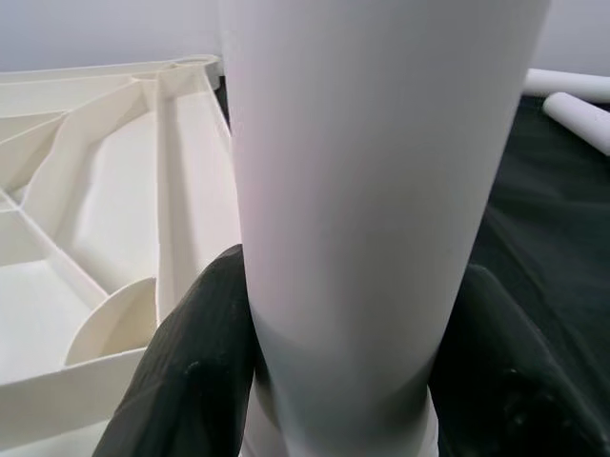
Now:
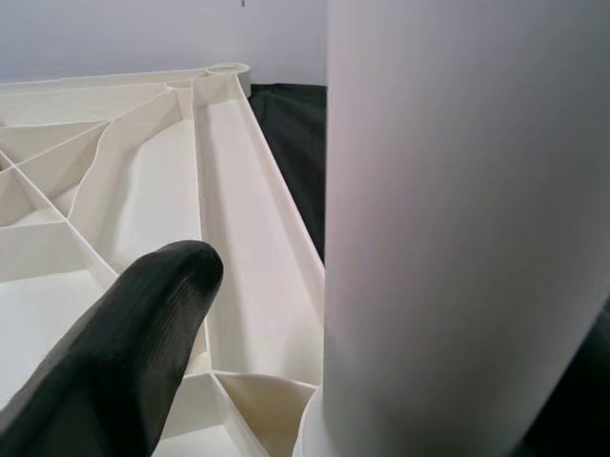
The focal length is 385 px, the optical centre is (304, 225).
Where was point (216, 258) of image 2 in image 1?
on the gripper
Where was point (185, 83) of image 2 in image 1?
[150, 74]
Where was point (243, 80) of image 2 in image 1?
[210, 72]
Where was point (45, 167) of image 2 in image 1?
[1, 159]
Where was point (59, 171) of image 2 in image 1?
[17, 164]
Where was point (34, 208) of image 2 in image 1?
out of view
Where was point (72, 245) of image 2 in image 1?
[27, 235]
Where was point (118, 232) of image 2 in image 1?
[79, 224]
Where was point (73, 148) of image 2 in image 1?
[32, 139]
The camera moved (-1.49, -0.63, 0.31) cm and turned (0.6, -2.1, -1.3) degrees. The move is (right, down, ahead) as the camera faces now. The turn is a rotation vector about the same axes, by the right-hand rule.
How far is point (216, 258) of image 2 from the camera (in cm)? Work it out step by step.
Same point in image 1: it moves with the camera, so can't triangulate
Depth ≈ 9.2 cm
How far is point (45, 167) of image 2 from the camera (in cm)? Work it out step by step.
Same point in image 1: (1, 159)
Lens distortion: small
Corrected for the turn = (1, 159) rotated by (-0.6, 2.1, 1.3) degrees = (25, 158)
Parallax in x = 25 − 45 = -20 px
Pixels from centre = 25 − 304 = -279 px
Depth = (focal length × move right − pixels from centre × move ahead) / parallax = (385 × (-1.49) − (-279) × 0.31) / (-20) = (-573.65 − (-86.49)) / (-20) = -487.16 / (-20) = 24.4 cm
